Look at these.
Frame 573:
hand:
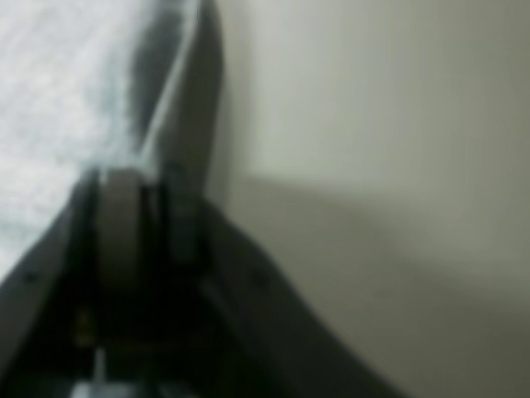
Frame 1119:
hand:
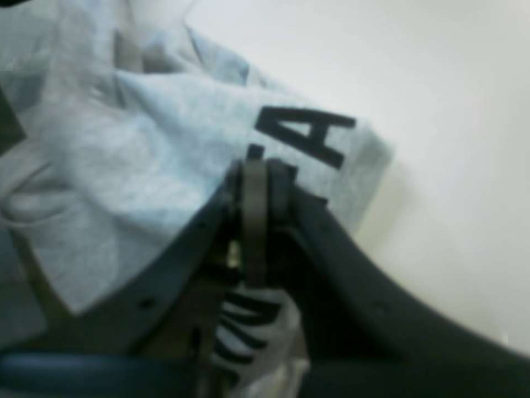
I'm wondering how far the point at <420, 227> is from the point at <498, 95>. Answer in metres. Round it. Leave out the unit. 0.07
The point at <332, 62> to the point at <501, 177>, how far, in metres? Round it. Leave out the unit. 0.11
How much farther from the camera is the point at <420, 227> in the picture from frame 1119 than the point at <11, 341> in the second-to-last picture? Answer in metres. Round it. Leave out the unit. 0.09
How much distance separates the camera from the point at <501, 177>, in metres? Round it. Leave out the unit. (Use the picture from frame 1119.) 0.14
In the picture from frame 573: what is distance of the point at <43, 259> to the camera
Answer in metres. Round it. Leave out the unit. 0.08
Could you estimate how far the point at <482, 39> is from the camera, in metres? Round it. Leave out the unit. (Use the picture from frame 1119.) 0.15
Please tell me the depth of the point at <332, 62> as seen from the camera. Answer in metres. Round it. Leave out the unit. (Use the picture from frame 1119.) 0.18
